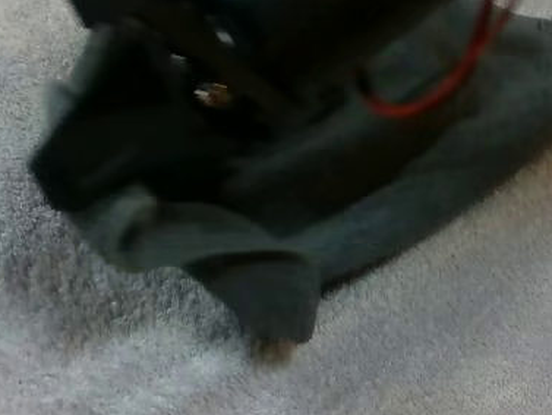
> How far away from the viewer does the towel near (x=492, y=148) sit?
17.6 inches
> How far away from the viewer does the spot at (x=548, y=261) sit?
16.5 inches
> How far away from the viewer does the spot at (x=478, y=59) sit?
18.6 inches
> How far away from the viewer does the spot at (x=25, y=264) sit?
14.8 inches
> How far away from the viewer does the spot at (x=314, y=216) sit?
16.1 inches
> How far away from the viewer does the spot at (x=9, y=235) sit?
15.0 inches
